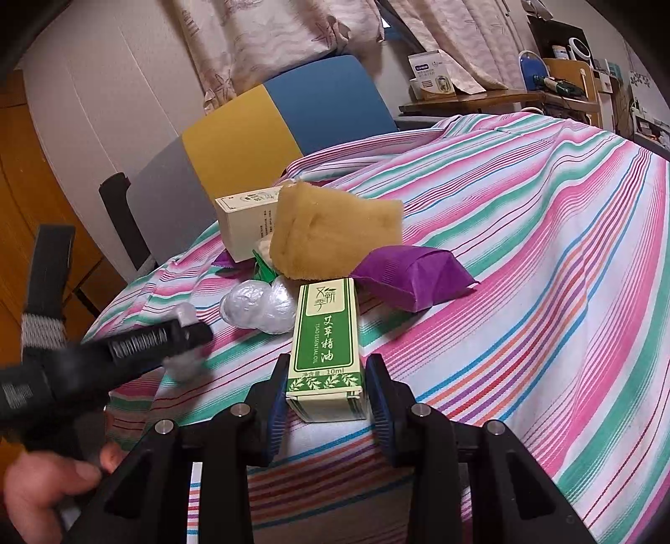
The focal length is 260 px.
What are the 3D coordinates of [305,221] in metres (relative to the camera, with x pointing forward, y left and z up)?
(0.138, 0.013, 0.039)

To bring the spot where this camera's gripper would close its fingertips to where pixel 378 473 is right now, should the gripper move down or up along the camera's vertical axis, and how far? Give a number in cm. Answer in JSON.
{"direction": "down", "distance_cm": 3.6}

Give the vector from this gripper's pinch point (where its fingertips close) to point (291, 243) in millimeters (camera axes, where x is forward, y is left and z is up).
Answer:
(14, 23, 64)

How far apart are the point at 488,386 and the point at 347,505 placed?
7.7 centimetres

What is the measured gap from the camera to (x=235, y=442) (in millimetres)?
61

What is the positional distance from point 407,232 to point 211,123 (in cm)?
94.2

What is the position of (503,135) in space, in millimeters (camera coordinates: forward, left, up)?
(304, -300, 268)

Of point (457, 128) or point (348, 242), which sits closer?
point (348, 242)

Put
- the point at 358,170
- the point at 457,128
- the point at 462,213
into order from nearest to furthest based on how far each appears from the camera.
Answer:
1. the point at 462,213
2. the point at 358,170
3. the point at 457,128

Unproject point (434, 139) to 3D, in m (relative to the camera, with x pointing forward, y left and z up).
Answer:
(0.497, -0.250, 0.363)

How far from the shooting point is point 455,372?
10.4 centimetres

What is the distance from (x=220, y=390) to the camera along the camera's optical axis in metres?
0.155

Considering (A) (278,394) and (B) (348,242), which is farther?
(B) (348,242)

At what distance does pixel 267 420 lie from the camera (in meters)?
0.075

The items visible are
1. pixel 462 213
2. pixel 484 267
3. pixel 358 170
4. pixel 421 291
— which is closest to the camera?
pixel 421 291

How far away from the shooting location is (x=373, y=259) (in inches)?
5.61

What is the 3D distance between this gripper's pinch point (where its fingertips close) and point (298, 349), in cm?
2.4

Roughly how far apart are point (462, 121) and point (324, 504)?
0.706 meters

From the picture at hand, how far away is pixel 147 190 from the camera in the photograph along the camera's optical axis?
0.811 metres

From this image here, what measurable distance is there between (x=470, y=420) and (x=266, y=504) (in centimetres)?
9.7

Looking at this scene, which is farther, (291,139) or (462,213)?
(291,139)

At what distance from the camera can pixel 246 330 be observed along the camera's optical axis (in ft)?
0.631

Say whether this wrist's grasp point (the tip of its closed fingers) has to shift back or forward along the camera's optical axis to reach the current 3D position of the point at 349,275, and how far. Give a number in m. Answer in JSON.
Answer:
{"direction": "forward", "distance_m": 0.022}

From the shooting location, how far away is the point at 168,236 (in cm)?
88.9

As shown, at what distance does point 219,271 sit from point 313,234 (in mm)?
180

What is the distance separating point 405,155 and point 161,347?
40.9 centimetres

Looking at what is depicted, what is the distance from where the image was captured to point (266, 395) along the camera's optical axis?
8.7 centimetres
